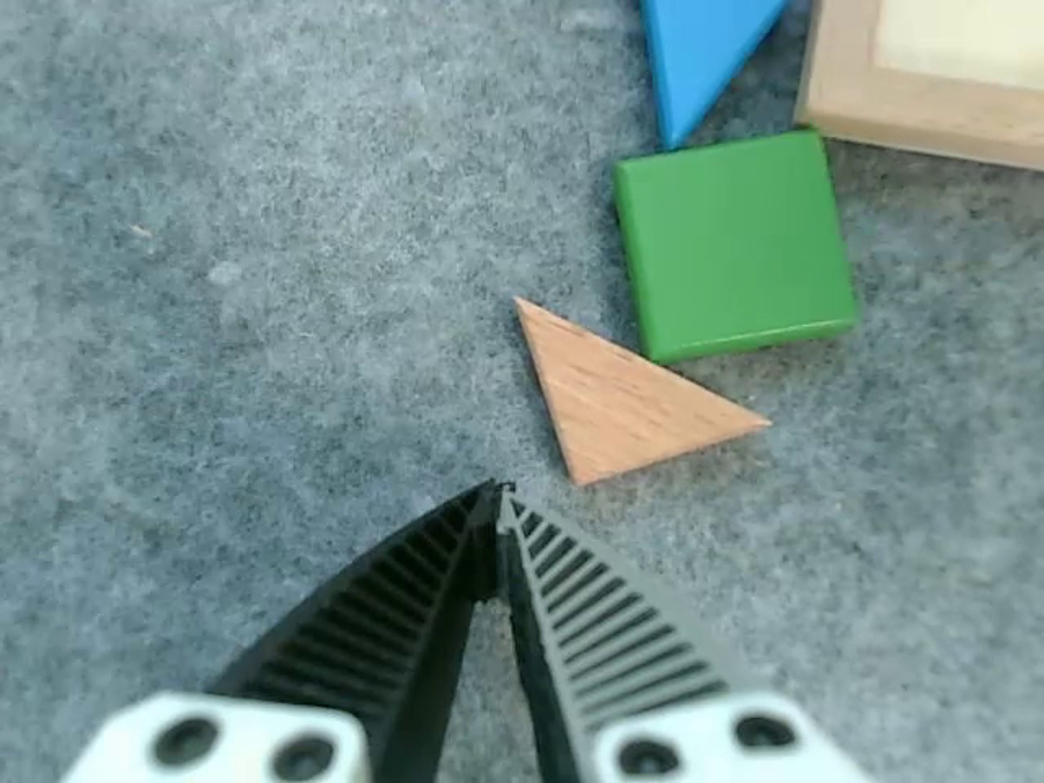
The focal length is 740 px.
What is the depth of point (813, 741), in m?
0.071
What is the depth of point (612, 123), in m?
0.137
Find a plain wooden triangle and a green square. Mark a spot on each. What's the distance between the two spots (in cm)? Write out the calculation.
Plain wooden triangle: at (628, 402), depth ≈ 12.6 cm
Green square: at (733, 245), depth ≈ 12.6 cm
Gap in the image plane ≈ 3.2 cm
Depth gap = 12.6 - 12.6 = 0.0 cm
Distance = √(gap in the image plane² + depth gap²) = √(3.2² + 0.0²) = 3.2 cm
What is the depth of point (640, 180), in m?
0.128
